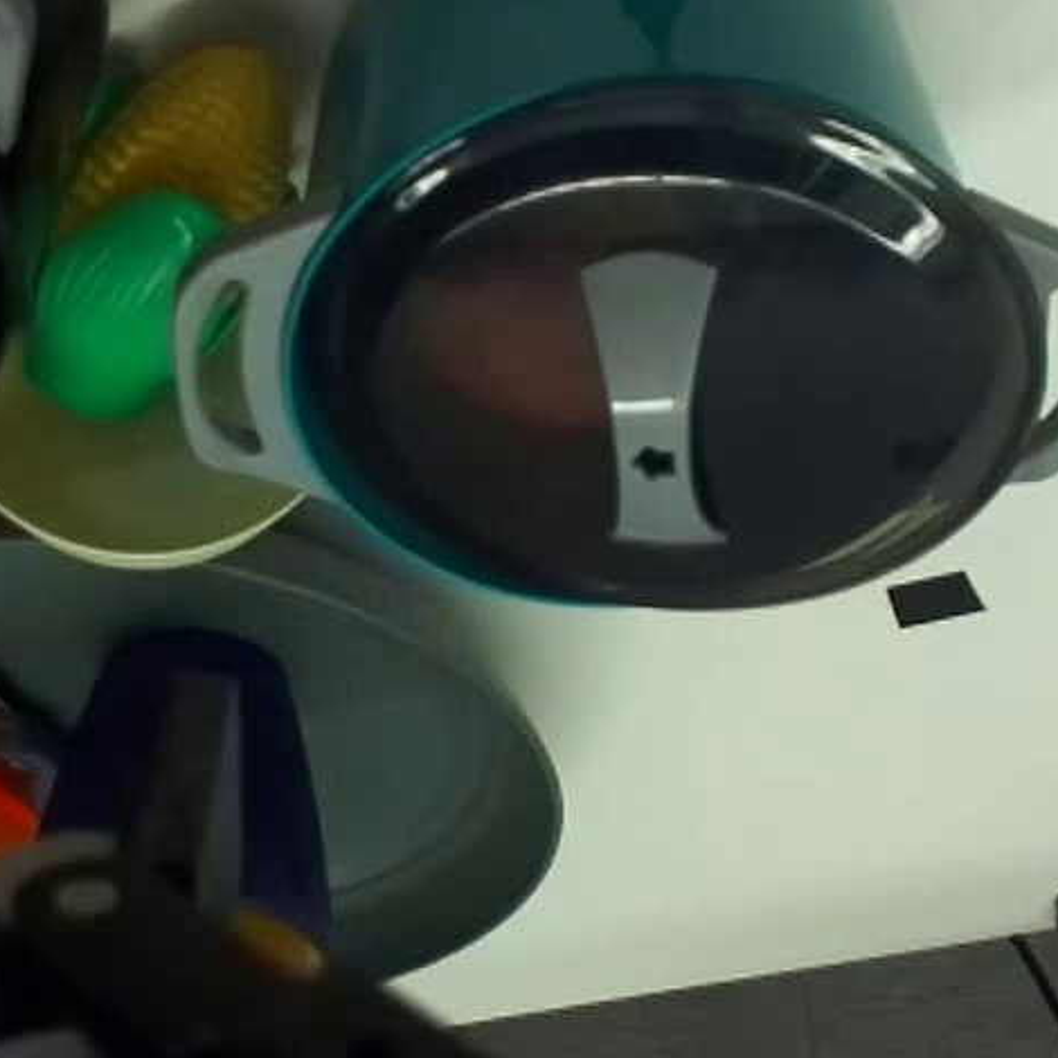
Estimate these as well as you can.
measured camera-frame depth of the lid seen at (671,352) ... 24 cm
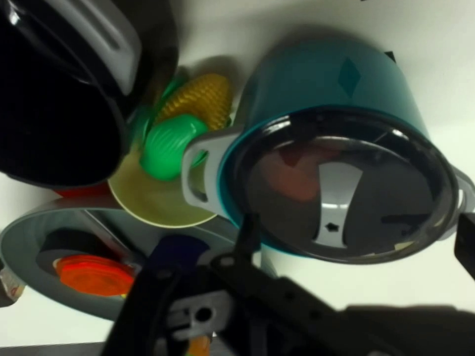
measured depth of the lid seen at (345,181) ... 16 cm
